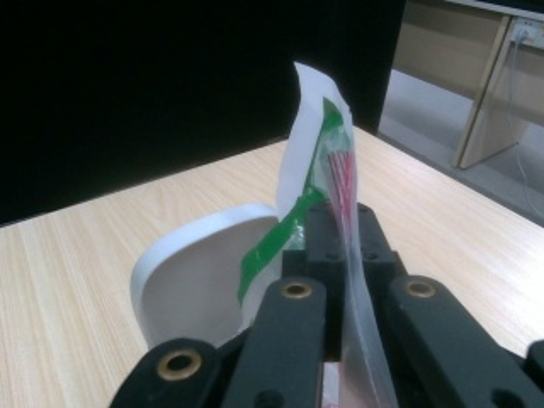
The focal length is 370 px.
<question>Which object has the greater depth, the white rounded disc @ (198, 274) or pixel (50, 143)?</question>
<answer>pixel (50, 143)</answer>
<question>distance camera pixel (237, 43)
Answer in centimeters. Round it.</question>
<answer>around 72 centimeters</answer>
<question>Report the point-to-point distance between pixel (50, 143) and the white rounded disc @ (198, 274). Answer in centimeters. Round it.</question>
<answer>around 59 centimeters</answer>
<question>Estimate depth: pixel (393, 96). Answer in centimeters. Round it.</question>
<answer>around 235 centimeters</answer>
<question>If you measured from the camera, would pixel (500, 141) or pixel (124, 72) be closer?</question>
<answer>pixel (124, 72)</answer>
